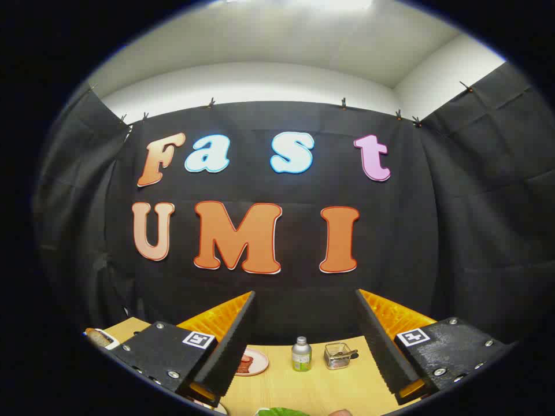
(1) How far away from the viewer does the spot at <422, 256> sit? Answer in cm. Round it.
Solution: 64 centimetres.
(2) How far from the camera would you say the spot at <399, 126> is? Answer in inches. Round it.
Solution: 32 inches.
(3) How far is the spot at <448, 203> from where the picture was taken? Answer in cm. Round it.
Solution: 61 centimetres.
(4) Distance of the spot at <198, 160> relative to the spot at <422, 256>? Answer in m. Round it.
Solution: 1.16 metres.
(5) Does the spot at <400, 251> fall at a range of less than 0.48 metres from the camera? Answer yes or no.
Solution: No.
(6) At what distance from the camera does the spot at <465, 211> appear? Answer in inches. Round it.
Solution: 21 inches.
